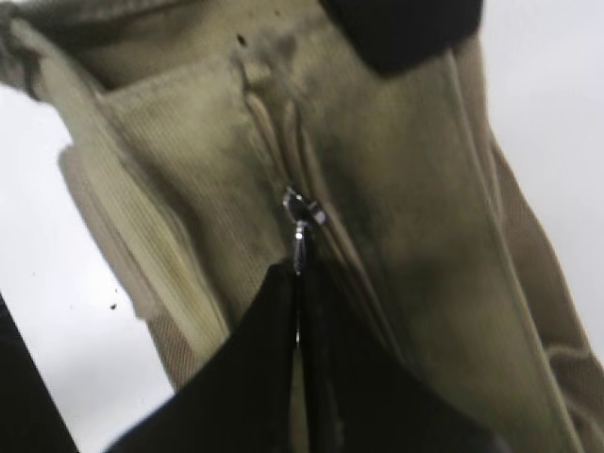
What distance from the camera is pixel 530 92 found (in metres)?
0.311

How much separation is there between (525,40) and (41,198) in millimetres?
337

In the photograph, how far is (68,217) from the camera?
310 mm

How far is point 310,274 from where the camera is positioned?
0.363 ft

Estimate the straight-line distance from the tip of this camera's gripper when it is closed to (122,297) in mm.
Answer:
226

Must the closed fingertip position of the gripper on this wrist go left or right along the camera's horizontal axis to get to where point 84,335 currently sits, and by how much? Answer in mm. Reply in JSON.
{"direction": "left", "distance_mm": 144}

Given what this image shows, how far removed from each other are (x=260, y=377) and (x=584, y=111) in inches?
12.70

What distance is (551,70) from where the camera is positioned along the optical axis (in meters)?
0.312

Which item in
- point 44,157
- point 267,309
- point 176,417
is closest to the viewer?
point 176,417

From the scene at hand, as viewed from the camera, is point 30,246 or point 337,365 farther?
point 30,246

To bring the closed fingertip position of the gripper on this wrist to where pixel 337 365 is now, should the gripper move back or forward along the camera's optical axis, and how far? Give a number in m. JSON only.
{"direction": "back", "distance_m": 0.045}

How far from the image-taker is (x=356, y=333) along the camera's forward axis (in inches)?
3.39

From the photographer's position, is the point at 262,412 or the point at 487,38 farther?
the point at 487,38

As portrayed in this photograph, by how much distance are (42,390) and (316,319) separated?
29.0 centimetres

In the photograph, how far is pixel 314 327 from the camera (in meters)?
0.090

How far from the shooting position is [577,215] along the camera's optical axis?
0.313m

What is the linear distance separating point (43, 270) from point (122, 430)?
11.8cm

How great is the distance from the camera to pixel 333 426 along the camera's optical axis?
6.0cm

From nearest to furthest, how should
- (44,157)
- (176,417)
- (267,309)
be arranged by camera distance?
(176,417), (267,309), (44,157)

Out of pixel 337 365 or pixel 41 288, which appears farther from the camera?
pixel 41 288

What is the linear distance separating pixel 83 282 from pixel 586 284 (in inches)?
13.28

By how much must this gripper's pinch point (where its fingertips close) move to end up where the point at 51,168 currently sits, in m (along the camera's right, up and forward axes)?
(-0.165, 0.052, 0.185)

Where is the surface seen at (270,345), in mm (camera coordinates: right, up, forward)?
(-6, -24, 83)

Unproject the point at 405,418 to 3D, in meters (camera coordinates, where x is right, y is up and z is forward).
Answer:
(0.013, -0.027, 0.061)

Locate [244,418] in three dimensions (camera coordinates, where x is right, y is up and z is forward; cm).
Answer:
(-0.8, -2.8, 6.2)

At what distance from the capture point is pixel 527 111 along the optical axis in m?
0.310
